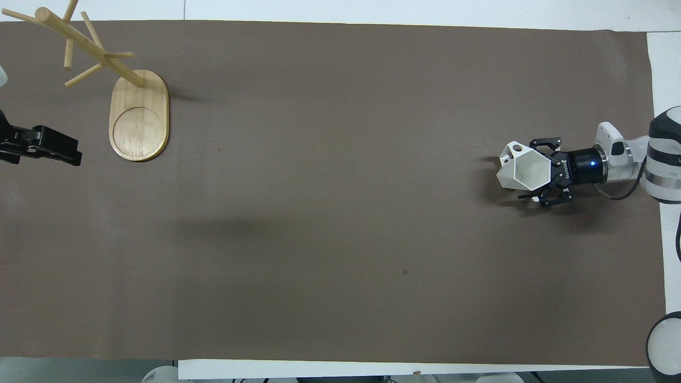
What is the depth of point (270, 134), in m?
0.86
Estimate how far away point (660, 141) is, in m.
0.65
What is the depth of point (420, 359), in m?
0.82
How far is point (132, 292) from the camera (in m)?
0.82
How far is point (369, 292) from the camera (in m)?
0.83
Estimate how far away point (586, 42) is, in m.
0.89
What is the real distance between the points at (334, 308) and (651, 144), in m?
0.71
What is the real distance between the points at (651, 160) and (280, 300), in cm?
80.1
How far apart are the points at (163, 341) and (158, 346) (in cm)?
1.5
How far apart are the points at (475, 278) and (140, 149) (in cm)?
83.6
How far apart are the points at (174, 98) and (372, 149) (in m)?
0.49
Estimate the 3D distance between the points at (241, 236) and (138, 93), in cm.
41.7
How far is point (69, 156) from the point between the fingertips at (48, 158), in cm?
8.8
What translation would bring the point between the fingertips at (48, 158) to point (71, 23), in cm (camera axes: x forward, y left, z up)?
8.2, 2.7, 23.9
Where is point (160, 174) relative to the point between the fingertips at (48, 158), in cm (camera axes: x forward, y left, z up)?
30.7, -1.6, -1.0
